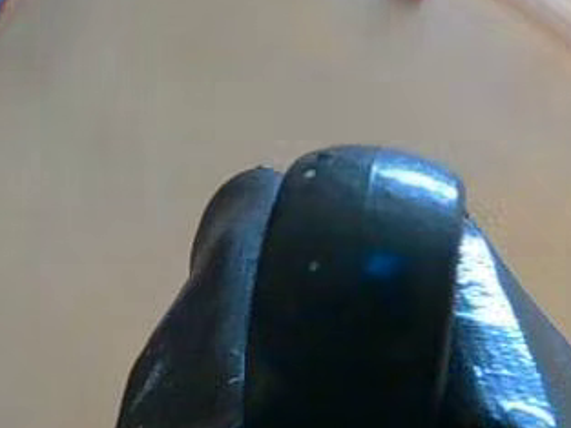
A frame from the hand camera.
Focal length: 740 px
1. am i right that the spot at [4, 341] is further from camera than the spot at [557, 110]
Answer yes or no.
no
